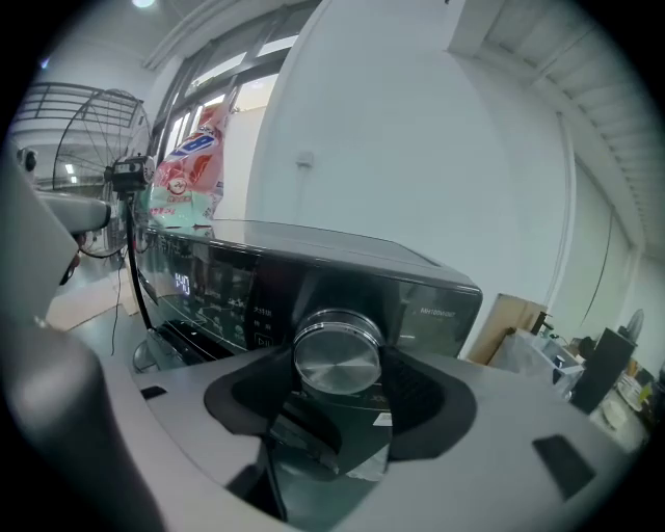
Prompt: Which has the larger depth value, the spot at (x=357, y=319) or the spot at (x=416, y=205)?
Response: the spot at (x=416, y=205)

Prompt: Please identify which of the spot at (x=417, y=151) and the spot at (x=197, y=328) is nearest the camera.
Response: the spot at (x=197, y=328)

Prompt: What depth does the camera see the spot at (x=403, y=295) at?
Response: 9.3 cm

Prompt: The spot at (x=301, y=219) or the spot at (x=245, y=163), which one's closer?
Response: the spot at (x=301, y=219)

Prompt: What's the spatial distance between the spot at (x=357, y=319) and the spot at (x=245, y=163)?
Response: 172.2 cm

